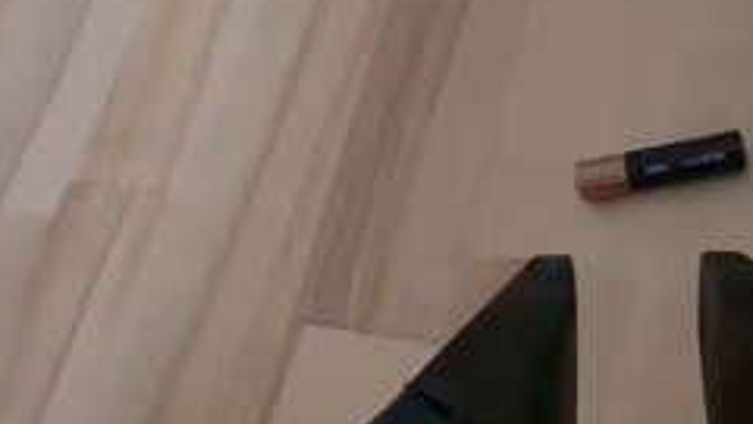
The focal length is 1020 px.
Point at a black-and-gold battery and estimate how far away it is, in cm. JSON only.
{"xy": [707, 158], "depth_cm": 25.2}
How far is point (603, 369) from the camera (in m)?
0.243
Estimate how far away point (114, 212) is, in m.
0.307
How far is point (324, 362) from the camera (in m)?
0.265
